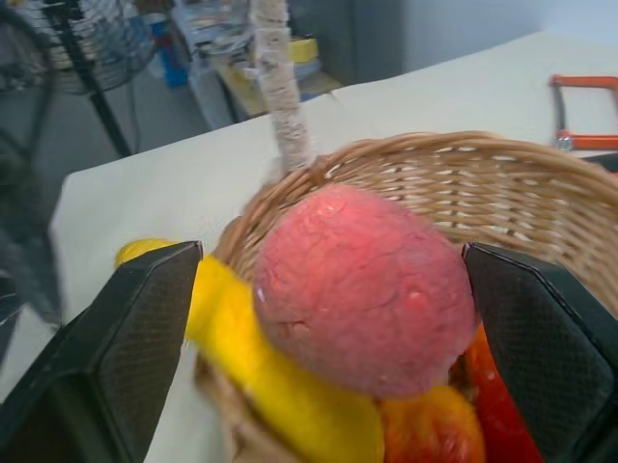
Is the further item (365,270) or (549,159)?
(549,159)

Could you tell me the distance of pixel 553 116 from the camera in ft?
1.389

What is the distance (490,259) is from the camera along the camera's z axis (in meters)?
0.090

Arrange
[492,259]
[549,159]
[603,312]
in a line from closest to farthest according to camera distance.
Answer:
[603,312], [492,259], [549,159]

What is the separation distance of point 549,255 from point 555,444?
0.607 ft

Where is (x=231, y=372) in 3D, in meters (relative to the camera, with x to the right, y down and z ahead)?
(-0.024, 0.047, 0.126)

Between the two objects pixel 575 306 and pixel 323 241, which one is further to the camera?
pixel 323 241

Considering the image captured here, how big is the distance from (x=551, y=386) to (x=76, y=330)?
0.266ft

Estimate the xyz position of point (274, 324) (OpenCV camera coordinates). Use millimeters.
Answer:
(-8, 26, 107)

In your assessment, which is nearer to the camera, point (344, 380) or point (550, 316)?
point (550, 316)

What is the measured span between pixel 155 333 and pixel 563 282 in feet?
0.256

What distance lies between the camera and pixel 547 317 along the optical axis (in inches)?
2.68

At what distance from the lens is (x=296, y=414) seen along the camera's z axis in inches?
4.59

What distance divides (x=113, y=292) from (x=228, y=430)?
0.253ft

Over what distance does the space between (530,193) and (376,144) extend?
0.090 metres

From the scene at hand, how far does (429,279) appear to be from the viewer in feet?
0.314

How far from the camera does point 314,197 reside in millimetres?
113

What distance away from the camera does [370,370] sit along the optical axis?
0.319 ft

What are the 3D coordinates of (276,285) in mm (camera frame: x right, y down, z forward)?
(-8, 16, 115)

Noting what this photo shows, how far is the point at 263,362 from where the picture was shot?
0.124 meters

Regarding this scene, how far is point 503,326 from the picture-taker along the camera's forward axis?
0.268 feet

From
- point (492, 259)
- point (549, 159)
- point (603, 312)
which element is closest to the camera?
point (603, 312)

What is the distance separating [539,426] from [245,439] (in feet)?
0.275
